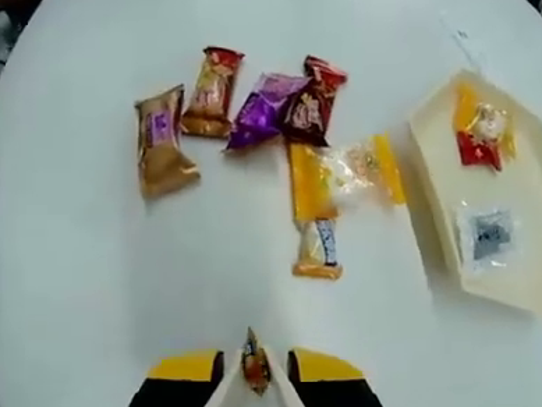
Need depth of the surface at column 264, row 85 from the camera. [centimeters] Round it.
20 centimeters
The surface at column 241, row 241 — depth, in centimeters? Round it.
18 centimeters
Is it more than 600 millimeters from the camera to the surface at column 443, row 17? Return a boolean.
false
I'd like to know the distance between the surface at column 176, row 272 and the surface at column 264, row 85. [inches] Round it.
5 inches
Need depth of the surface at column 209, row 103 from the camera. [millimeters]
194 millimeters
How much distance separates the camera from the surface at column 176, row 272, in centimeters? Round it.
17 centimeters
